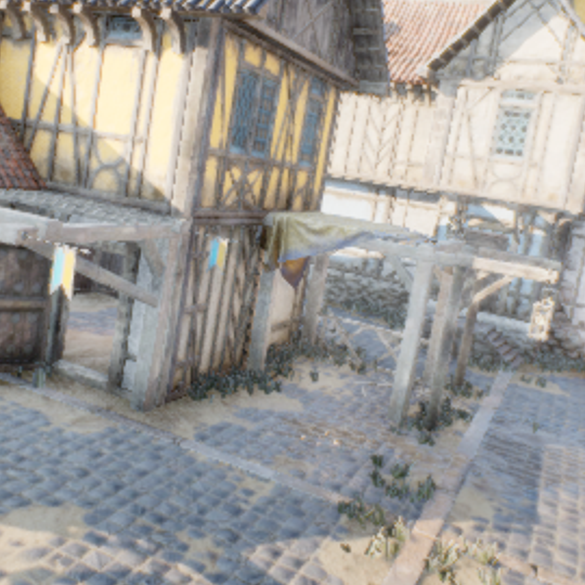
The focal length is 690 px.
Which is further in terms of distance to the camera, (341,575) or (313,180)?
(313,180)

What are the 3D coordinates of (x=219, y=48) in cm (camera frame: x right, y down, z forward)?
(-108, -359, 986)

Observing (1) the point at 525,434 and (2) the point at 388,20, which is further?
(2) the point at 388,20

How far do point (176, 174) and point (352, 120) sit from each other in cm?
1240

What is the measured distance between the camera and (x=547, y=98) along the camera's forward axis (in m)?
17.8

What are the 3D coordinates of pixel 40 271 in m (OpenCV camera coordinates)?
(-4.09, -0.36, 10.89)

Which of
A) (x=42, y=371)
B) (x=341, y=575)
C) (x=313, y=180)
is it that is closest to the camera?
(x=341, y=575)

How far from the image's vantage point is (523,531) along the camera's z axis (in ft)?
29.3

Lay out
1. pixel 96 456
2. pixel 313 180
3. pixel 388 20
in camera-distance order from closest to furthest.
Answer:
pixel 96 456
pixel 313 180
pixel 388 20

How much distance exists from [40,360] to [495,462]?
7.37 metres

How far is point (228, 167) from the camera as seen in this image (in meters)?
11.0

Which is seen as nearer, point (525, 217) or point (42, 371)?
point (42, 371)

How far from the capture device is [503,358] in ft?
56.5

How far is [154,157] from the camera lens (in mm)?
10188

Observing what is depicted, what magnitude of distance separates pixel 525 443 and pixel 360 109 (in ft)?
40.3

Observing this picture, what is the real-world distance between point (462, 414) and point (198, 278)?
5.43 metres

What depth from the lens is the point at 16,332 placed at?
10905mm

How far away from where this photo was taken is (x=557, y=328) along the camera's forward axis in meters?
19.1

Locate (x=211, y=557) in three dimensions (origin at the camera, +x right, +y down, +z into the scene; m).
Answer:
(-0.83, 2.60, 7.03)

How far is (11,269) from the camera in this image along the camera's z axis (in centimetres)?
1061

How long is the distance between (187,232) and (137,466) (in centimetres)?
336

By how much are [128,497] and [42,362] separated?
11.8ft

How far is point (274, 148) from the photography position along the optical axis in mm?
12448
